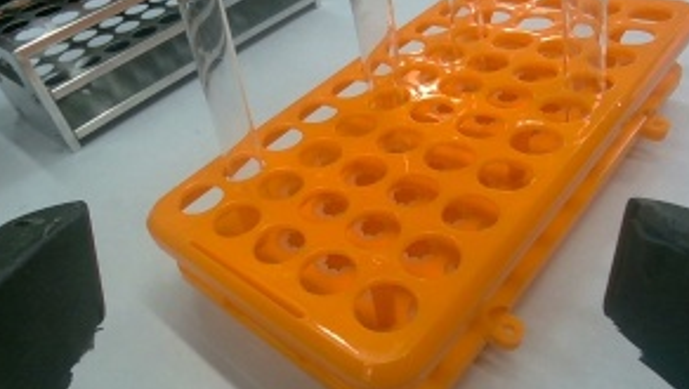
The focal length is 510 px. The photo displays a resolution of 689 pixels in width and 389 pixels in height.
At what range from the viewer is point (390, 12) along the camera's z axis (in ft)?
0.647

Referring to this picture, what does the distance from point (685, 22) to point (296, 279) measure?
0.705 ft

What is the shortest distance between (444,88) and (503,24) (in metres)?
0.062

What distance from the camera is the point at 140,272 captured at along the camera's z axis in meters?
0.240

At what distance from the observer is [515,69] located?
0.232 metres

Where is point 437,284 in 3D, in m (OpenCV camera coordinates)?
(0.027, 0.026, 0.149)

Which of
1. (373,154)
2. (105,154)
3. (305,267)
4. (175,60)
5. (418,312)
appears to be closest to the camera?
(418,312)

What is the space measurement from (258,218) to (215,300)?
1.55 inches

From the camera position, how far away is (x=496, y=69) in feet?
0.809

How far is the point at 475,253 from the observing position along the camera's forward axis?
0.510 feet

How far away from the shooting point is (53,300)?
7.2cm

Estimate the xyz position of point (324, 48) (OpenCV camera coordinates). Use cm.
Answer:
(-1.6, -11.0, 39.1)

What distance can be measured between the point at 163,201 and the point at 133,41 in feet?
0.645

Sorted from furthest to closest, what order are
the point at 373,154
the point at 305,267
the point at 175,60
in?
the point at 175,60, the point at 373,154, the point at 305,267

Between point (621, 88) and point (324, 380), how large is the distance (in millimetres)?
161

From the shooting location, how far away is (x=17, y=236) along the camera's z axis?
0.238 feet

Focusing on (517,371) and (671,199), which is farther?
(671,199)

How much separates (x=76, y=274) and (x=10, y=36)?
0.981 feet

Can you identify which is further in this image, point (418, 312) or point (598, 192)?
point (598, 192)

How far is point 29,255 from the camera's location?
0.223 ft

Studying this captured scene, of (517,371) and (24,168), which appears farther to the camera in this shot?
(24,168)

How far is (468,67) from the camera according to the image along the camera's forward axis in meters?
0.244

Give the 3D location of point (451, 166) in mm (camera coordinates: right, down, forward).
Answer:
(40, -11, 198)
